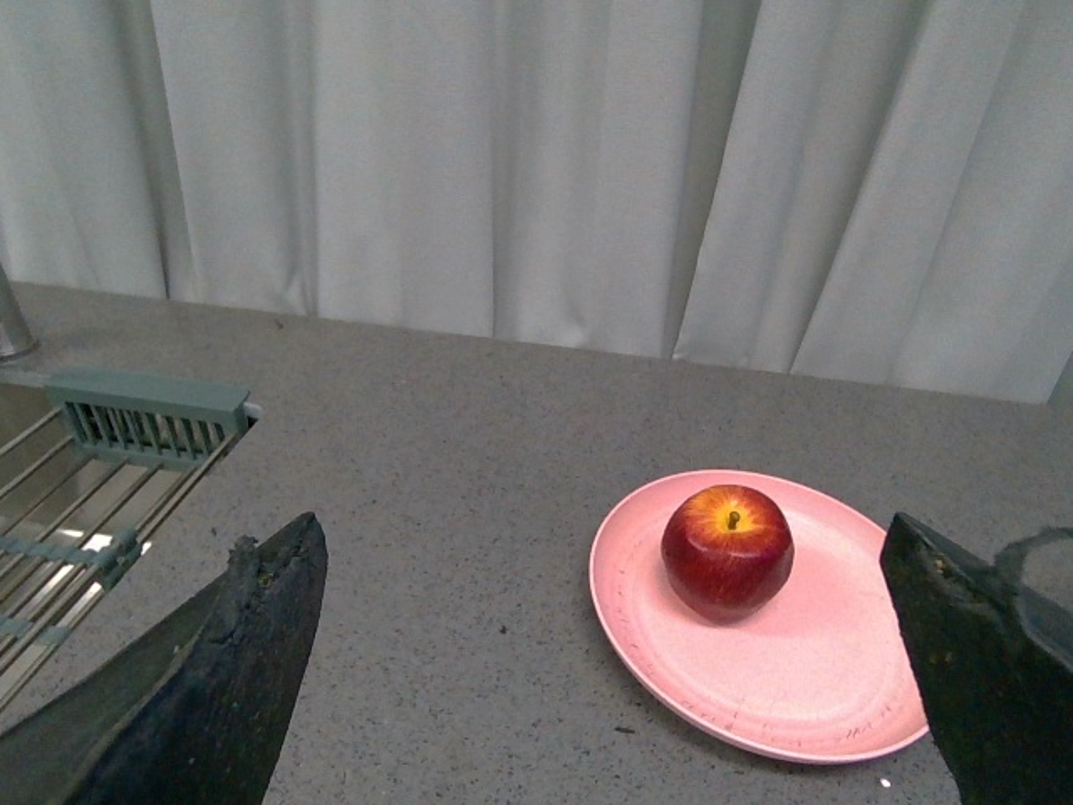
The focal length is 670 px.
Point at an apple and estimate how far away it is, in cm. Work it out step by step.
Pixel: (728, 544)
Endpoints: (680, 598), (775, 503)
Size in pixels = √((775 − 680)² + (598 − 503)²) = 134 px
Real size ≈ 8.4 cm
Distance = focal length × real size / size in pixels = 670 × 8.4 / 134 = 42.0 cm
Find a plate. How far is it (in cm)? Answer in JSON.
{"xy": [807, 683], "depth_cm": 39.8}
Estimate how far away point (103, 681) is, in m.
0.066
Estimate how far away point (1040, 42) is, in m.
0.534
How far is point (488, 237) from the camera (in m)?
0.695
